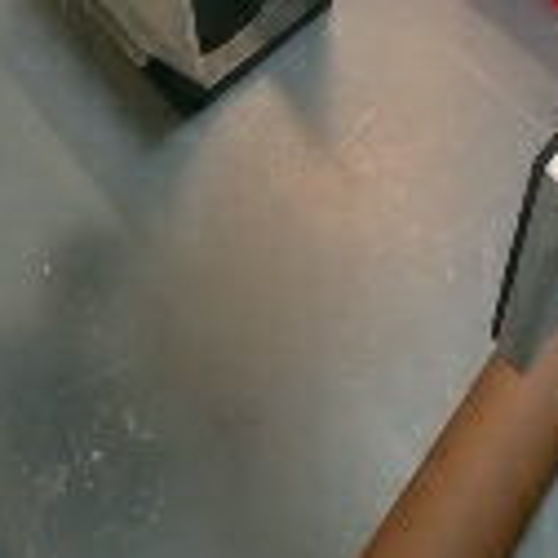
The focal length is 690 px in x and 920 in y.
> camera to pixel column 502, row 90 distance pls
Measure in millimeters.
309 millimeters
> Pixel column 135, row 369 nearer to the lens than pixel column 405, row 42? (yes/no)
yes
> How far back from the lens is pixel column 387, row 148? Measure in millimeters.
295 millimeters
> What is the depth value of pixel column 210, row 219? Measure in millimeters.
281 millimeters
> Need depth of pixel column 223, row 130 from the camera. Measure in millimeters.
302 millimeters
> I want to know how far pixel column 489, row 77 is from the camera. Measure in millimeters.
313 millimeters
